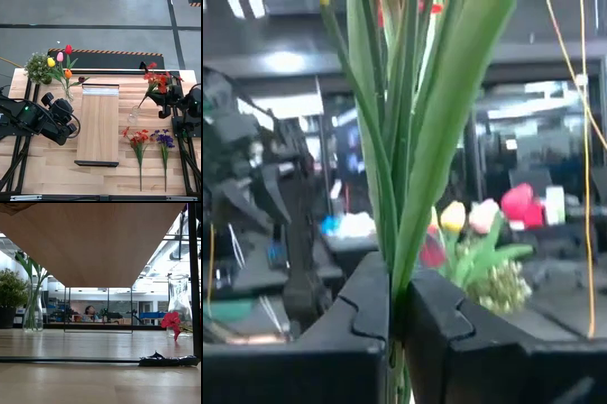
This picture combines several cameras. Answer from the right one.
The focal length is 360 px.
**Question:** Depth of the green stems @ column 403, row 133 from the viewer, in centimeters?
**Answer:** 9.5 centimeters

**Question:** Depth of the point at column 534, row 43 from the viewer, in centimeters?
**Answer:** 409.3 centimeters

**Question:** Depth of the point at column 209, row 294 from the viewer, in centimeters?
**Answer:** 333.5 centimeters

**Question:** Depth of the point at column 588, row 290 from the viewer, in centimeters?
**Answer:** 346.2 centimeters

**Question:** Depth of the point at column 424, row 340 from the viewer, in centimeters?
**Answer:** 7.4 centimeters

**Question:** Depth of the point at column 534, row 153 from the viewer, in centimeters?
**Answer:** 418.9 centimeters

